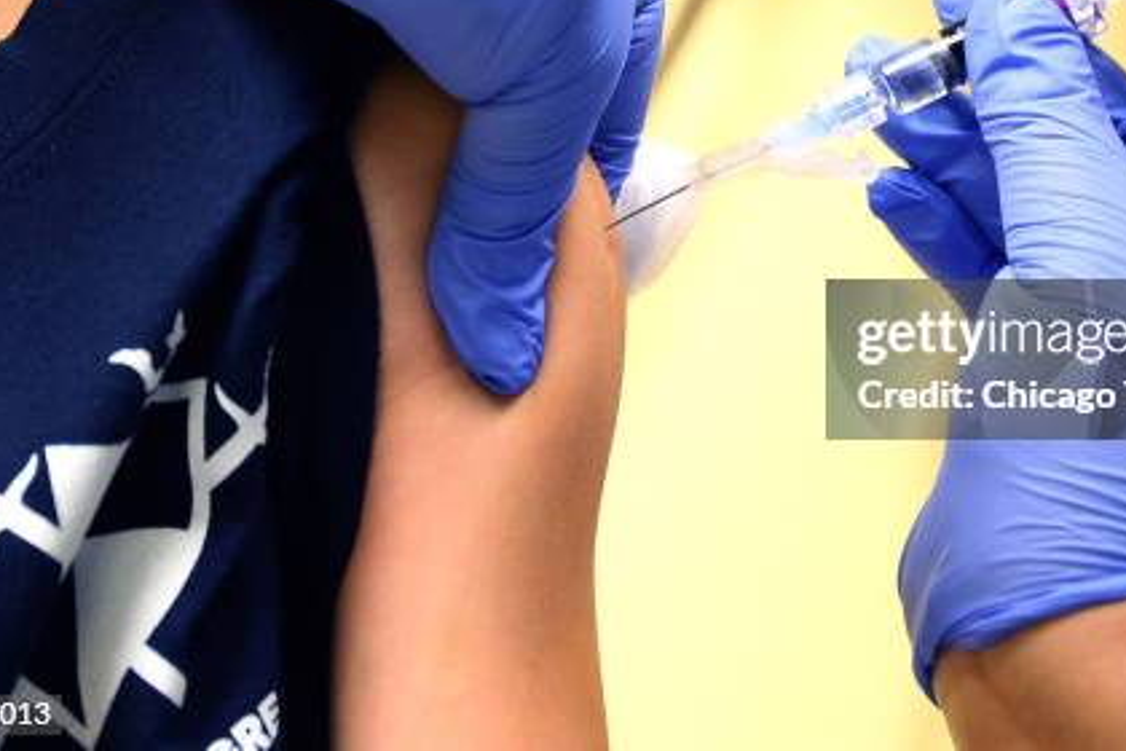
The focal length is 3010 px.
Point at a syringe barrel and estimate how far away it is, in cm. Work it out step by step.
Position in the image: (920, 73)
Edges: (883, 95), (961, 44)
Span in the image = √((961 − 883)² + (95 − 44)²) = 93 px
Physical span ≈ 1.9 cm
Depth = focal length × physical span ÷ span in the image = 3010 × 1.9 ÷ 93 = 61.5 cm
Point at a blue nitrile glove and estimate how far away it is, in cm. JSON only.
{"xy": [1119, 218], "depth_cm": 58.2}
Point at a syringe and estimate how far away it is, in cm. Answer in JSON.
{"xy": [923, 68], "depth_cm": 61.0}
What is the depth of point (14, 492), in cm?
49.1
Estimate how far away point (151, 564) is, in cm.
50.9
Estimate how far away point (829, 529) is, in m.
0.807
